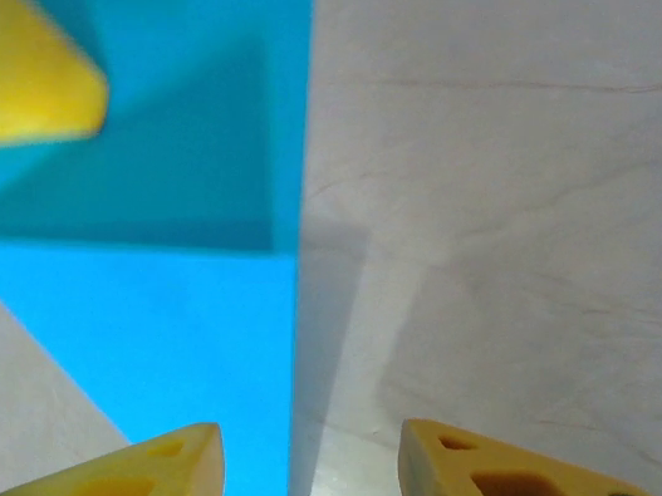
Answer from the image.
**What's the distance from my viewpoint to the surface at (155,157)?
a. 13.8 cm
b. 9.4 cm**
a. 13.8 cm

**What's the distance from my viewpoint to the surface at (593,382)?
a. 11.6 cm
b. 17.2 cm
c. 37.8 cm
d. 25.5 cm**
a. 11.6 cm

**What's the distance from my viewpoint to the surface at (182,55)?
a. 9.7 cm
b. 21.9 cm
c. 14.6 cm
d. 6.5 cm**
c. 14.6 cm

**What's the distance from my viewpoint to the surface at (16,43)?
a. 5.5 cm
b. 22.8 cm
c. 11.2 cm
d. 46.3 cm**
c. 11.2 cm

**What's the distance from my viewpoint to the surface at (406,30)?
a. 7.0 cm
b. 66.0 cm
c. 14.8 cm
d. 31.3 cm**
c. 14.8 cm

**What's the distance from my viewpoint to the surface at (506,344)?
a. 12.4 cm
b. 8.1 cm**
a. 12.4 cm

